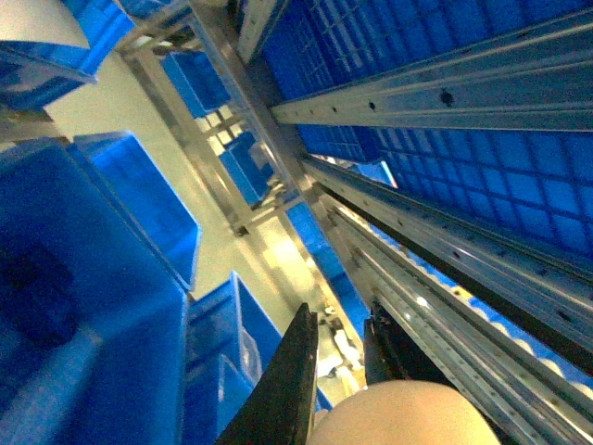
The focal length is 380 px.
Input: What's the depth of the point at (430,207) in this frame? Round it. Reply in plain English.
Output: The camera is separated from the point at (430,207) by 0.41 metres.
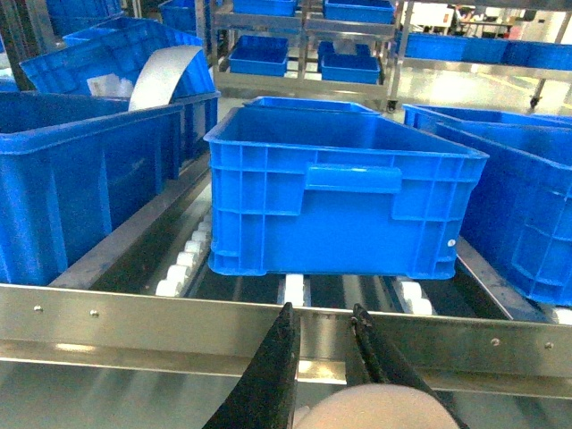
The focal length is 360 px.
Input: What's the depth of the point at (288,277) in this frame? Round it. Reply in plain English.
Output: The camera is separated from the point at (288,277) by 0.44 metres.
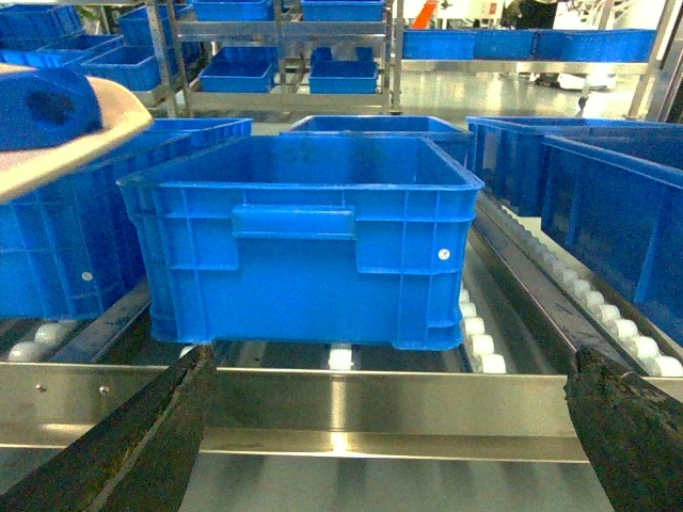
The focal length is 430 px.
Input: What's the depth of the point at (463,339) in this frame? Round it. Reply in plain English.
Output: The camera is separated from the point at (463,339) by 0.46 metres.
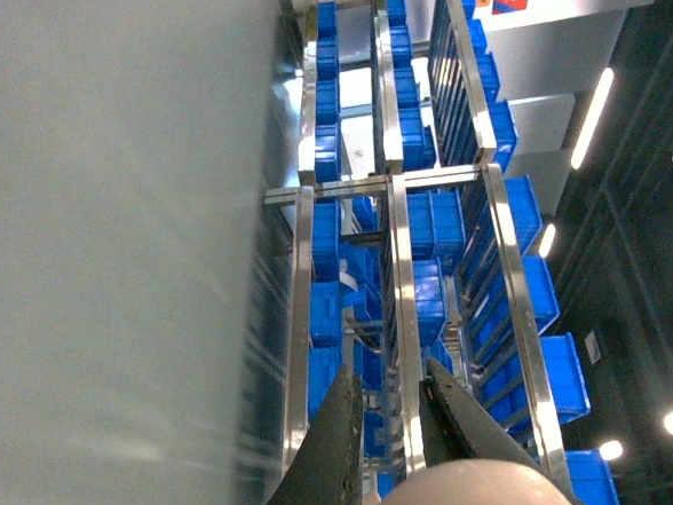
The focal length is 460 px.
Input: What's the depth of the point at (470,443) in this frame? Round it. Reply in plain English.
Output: The camera is separated from the point at (470,443) by 0.07 metres.
